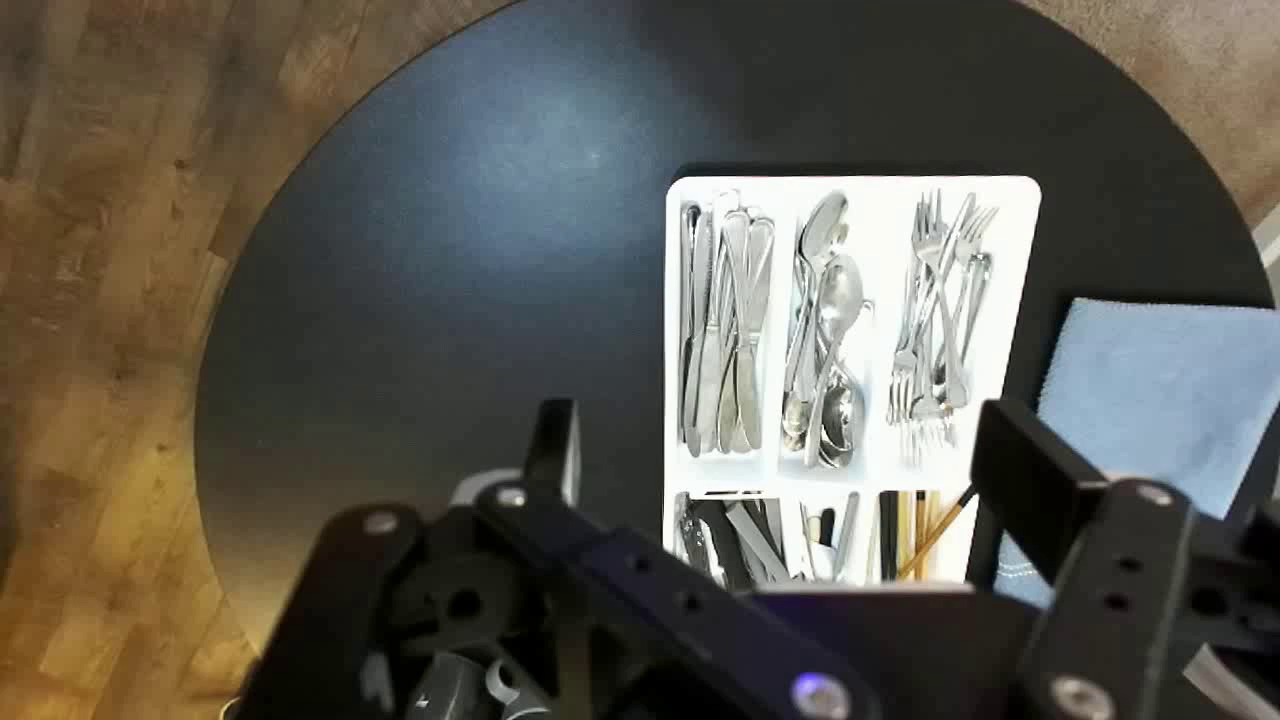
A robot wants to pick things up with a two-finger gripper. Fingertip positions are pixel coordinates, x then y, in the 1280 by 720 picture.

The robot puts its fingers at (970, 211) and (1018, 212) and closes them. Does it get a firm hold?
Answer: No

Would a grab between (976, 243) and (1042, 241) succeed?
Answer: Yes

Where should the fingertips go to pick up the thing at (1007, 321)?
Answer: [[982, 286], [1026, 281]]

